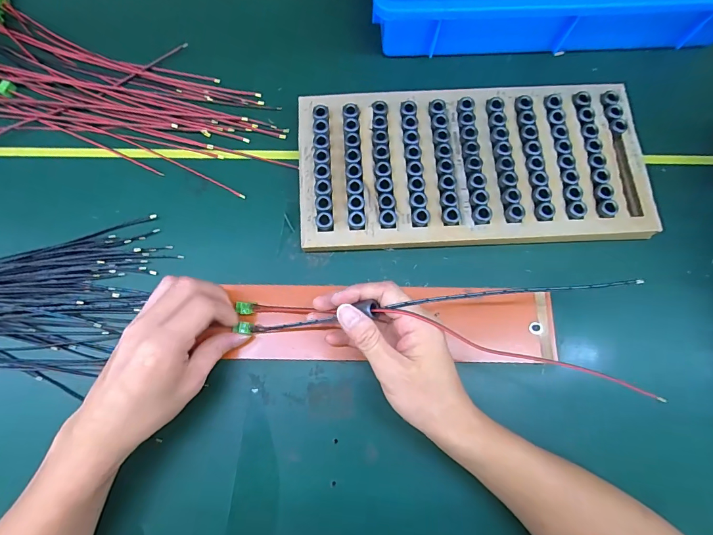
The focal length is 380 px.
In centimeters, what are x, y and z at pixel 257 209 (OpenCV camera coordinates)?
(-10.6, -6.2, 40.7)

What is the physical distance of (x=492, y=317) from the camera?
36.7 cm

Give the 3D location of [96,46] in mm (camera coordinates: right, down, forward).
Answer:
(-310, -264, 452)

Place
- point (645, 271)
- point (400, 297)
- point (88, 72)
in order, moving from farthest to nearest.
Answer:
point (88, 72), point (645, 271), point (400, 297)

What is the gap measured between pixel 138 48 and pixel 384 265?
0.393 meters

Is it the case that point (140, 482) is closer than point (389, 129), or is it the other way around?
point (140, 482)

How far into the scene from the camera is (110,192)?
0.400 m

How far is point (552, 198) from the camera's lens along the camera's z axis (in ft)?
1.238

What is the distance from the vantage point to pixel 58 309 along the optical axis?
366mm

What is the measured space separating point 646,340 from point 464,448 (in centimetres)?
23.4

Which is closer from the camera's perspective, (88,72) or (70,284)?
(70,284)

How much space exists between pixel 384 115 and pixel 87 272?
34.1 cm

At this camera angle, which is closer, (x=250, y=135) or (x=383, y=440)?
(x=383, y=440)

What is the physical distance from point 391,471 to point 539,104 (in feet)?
1.294

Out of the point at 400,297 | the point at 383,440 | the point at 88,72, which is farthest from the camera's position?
the point at 88,72

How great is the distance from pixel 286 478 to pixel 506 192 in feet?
1.113

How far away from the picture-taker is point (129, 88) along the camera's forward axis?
1.431 ft

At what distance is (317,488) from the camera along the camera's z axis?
13.29 inches

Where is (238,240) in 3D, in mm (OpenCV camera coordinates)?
(-125, -29, 402)

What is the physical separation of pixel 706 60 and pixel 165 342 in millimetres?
670

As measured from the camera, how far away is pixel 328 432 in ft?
1.152

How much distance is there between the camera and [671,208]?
39.5 centimetres

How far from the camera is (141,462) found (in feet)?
1.095
